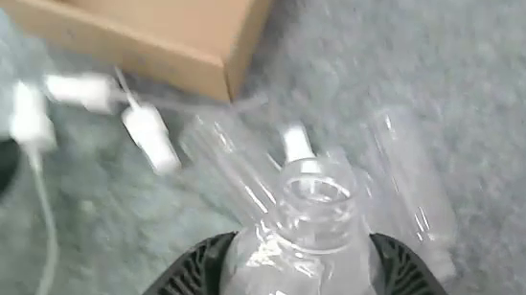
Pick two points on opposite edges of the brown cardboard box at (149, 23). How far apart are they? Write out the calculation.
Real size ≈ 16.5 cm
Endpoints: (18, 23), (263, 23)
Apparent size = 263 - 18 = 245 px
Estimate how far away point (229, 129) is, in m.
0.31
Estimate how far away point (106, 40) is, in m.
0.28
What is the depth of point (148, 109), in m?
0.29
